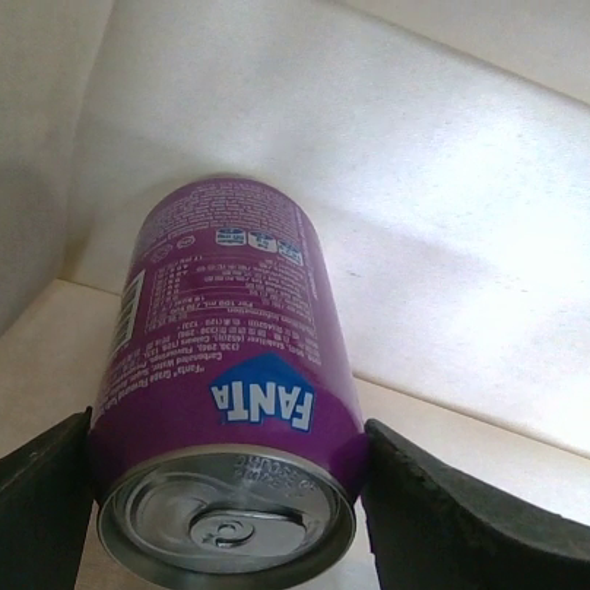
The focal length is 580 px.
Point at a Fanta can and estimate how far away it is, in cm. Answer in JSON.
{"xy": [222, 336], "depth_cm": 12.0}
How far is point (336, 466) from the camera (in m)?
0.11
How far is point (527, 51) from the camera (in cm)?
16.2
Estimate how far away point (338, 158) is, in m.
0.19
